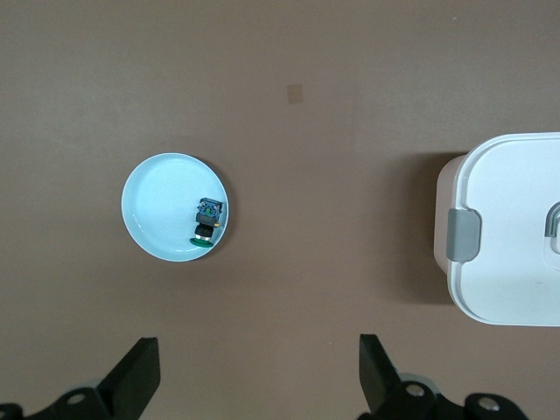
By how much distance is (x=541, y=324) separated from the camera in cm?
41.7

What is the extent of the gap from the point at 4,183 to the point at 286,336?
57.9 cm

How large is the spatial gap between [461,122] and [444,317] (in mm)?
328

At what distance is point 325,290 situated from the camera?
0.591m

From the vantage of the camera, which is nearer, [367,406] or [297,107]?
[297,107]

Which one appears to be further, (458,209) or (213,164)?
(213,164)

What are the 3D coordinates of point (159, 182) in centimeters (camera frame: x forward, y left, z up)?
(58.2, 21.2, 5.4)

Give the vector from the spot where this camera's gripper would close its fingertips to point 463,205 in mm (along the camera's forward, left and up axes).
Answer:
(239, -226, 73)

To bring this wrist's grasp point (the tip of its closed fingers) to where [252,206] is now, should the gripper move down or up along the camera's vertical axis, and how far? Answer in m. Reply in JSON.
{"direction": "up", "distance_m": 0.074}

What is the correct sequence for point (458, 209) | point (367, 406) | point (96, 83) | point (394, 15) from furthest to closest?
point (367, 406), point (96, 83), point (394, 15), point (458, 209)

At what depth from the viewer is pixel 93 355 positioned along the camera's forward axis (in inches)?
25.51

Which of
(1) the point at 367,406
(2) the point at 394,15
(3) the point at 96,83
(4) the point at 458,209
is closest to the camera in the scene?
(4) the point at 458,209

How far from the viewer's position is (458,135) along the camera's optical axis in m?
0.534

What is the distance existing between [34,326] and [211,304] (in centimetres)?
35.6

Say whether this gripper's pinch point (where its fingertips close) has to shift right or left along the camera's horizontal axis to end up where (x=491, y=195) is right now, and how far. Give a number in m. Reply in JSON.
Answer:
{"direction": "right", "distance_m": 0.255}

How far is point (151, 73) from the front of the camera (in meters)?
0.556

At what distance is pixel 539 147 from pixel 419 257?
0.813ft

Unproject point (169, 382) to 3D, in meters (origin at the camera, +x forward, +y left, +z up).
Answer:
(0.645, 0.217, -0.324)

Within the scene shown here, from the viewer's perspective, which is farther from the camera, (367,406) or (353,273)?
(367,406)

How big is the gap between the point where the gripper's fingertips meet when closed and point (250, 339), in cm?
48.5

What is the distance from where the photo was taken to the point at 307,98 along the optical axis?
543mm

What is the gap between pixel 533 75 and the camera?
0.512 metres

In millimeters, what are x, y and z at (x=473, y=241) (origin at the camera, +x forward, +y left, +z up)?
(404, -229, -34)

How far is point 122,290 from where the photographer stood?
62.2cm

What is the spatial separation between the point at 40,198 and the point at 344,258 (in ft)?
1.813

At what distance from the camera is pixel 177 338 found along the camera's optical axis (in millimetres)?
628

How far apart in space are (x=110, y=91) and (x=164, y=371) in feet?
1.693
